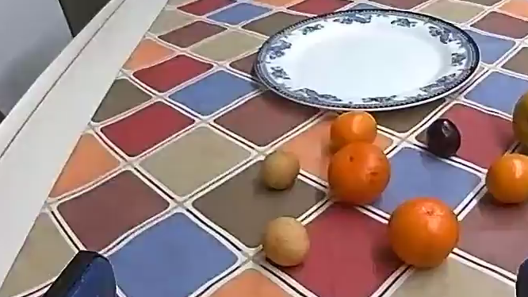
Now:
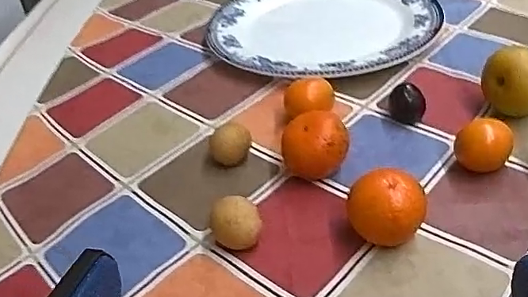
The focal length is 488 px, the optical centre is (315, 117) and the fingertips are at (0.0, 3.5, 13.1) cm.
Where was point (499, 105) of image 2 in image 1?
out of view
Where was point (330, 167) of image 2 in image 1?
[372, 195]
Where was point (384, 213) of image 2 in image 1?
[420, 237]
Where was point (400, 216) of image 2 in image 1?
[435, 240]
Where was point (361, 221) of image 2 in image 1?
[400, 244]
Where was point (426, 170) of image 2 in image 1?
[460, 200]
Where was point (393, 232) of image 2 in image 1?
[428, 254]
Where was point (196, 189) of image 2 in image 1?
[247, 209]
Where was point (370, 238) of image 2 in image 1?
[407, 259]
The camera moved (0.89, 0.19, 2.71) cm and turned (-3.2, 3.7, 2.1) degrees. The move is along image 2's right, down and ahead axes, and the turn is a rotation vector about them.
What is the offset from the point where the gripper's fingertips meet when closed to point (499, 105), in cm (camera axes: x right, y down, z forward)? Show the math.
Same point in image 1: out of view, so can't triangulate
Estimated depth ≈ 31.1 cm
Right of the camera ≈ 12.4 cm
Down from the camera ≈ -0.8 cm
From the fingertips = (right, down, depth) - fingertips = (12.4, -0.8, 31.1) - (0.0, 3.5, 13.1) = (12.4, -4.3, 18.0) cm
Between the fingers? no
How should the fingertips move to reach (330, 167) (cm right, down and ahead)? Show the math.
Same point in image 1: (372, 195)
Lens distortion: too large to triangulate
Estimated depth ≈ 27.7 cm
Right of the camera = (x - centre x) × depth / focal length = (330 - 315) × 27.7 / 488 = 0.9 cm
Down from the camera = (y - centre y) × depth / focal length = (167 - 117) × 27.7 / 488 = 2.8 cm
From the fingertips = (right, down, depth) - fingertips = (0.9, 2.8, 27.7) - (0.0, 3.5, 13.1) = (0.9, -0.7, 14.6) cm
Between the fingers? no
